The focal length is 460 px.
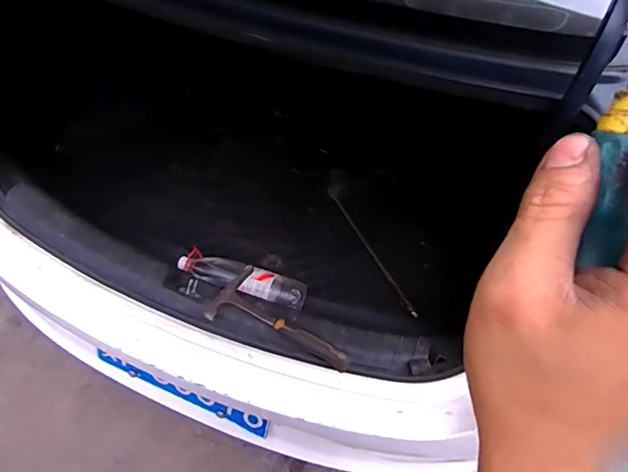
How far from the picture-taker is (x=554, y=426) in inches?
5.91

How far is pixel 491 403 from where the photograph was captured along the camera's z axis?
0.162 m

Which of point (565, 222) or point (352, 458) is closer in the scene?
point (565, 222)

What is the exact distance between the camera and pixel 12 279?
100.2 centimetres

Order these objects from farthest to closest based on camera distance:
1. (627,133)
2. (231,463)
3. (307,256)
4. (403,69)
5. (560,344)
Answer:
(231,463) → (307,256) → (403,69) → (627,133) → (560,344)

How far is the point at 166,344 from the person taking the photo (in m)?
0.895

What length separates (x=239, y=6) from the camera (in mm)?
815

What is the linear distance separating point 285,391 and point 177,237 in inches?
23.28

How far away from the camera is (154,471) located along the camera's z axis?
54.68 inches

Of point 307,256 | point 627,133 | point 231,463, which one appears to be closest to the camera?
point 627,133

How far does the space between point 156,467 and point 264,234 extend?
79.0 cm

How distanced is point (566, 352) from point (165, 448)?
1.518m

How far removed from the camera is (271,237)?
4.157 ft

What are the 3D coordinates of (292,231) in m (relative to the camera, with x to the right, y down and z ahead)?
(-0.058, -0.013, 1.272)

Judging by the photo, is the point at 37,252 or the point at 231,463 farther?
the point at 231,463

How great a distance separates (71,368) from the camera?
158.0 centimetres

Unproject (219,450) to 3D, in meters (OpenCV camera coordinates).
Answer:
(-0.293, 0.666, 1.436)

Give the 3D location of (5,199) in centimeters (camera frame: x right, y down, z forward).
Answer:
(-68.1, -8.1, 101.9)

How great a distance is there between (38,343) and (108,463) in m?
0.553

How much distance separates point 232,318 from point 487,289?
0.772 m

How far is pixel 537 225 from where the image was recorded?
0.158 meters

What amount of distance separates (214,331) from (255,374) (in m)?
0.113

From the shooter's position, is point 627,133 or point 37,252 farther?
point 37,252
